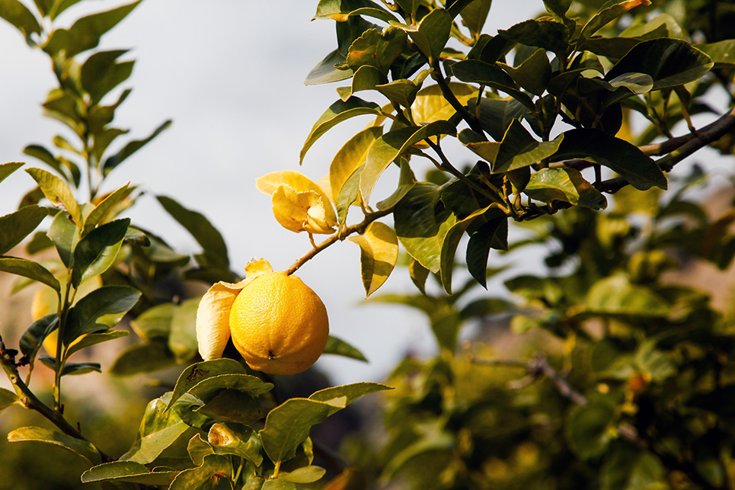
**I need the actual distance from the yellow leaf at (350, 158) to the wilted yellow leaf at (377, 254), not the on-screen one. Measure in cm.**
7 cm.

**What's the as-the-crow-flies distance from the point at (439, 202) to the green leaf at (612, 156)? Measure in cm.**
11 cm.

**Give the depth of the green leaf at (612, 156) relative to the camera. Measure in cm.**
49 cm.

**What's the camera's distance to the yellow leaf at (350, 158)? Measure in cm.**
55 cm.

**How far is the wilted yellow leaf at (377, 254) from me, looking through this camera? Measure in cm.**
54 cm.

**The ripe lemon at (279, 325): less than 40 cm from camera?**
No.

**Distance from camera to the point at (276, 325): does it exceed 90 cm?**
No.

